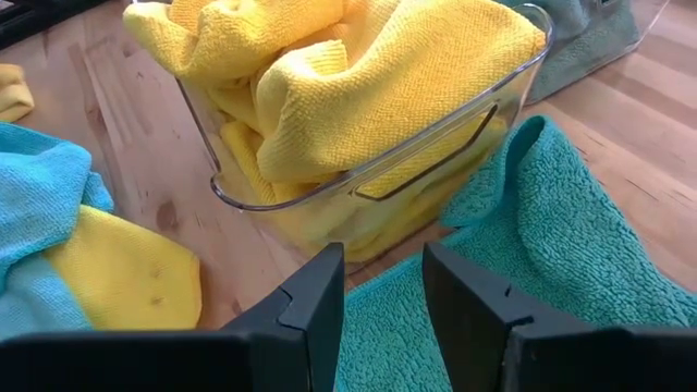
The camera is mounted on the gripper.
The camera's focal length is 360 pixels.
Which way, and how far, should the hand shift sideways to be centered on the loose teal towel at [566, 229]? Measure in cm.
10.0 centimeters to the right
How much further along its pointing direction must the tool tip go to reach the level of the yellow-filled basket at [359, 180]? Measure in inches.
~1.9 inches
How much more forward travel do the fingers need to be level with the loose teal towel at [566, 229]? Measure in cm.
~7.2 centimeters
